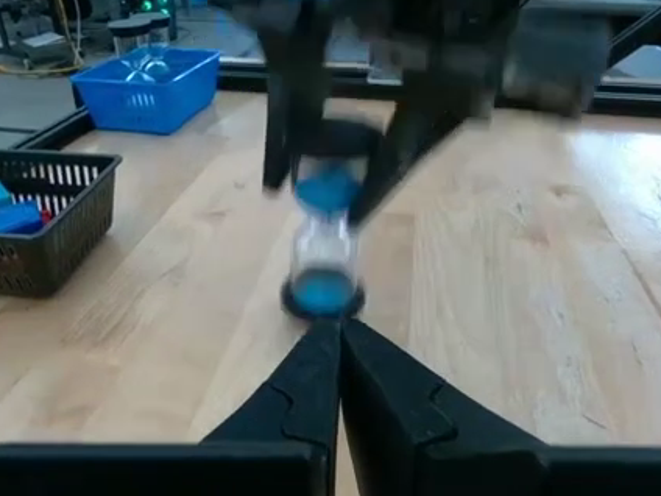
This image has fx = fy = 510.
### Measure point [228, 251] to the small hourglass seen at [326, 242], straight line. [centimetres]
10 centimetres

### distance from camera to point [228, 251] (centimetres)?
34 centimetres

### Quick one: depth of the small hourglass seen at [326, 242] (centimetres)?
26 centimetres

### Nearer to camera: point [359, 148], or point [254, 167]?
point [359, 148]

### am i right that point [258, 379] is further from camera than point [597, 180]
no

### Along the viewing direction, how far away is point [604, 131] (centimetres)?
55 centimetres

### Tell me if point [470, 77] is beyond 30 centimetres from the camera.
no

### Please determine how far apart point [604, 131] and point [359, 148] are. [centimetres]
44 centimetres

